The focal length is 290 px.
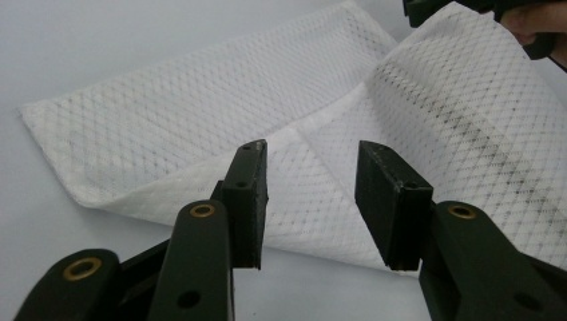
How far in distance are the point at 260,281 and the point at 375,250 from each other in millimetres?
78

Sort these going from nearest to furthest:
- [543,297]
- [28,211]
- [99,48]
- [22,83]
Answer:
[543,297] → [28,211] → [22,83] → [99,48]

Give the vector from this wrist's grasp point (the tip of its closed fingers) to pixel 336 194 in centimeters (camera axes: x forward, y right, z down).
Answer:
(8.3, 2.5, 2.1)

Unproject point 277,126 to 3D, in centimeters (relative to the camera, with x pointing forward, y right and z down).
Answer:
(20.4, -0.4, -2.4)

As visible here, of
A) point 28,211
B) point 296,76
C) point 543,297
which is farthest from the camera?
point 296,76

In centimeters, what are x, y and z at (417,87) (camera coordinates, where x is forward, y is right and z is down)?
(21.8, 10.1, -5.5)

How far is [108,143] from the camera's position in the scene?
16.1cm

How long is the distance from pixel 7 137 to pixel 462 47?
0.28 m

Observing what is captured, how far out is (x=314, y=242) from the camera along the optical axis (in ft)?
0.57

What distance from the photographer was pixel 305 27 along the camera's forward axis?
0.26 m

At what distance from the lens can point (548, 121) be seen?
177mm

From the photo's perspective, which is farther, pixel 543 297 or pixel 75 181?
pixel 75 181

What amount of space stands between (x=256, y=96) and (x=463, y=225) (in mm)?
166

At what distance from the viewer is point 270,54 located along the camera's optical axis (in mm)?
233

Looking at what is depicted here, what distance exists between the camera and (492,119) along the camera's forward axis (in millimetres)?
183

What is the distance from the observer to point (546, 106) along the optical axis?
0.593 feet

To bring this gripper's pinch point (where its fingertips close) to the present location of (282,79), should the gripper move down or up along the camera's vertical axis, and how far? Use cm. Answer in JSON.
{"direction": "up", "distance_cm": 6.5}

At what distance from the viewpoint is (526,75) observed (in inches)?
7.38

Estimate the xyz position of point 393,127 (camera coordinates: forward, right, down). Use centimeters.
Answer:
(23.1, 8.8, -2.6)

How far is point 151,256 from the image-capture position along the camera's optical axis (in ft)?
0.23

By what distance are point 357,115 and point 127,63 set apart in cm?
17.0

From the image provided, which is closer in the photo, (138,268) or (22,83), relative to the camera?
(138,268)

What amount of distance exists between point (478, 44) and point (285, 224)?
18.3 cm

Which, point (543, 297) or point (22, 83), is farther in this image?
point (22, 83)

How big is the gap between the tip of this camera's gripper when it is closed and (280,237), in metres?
0.07

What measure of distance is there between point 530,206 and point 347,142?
11.6 centimetres

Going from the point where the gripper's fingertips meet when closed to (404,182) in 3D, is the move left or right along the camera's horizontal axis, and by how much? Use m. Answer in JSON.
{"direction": "right", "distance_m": 0.023}
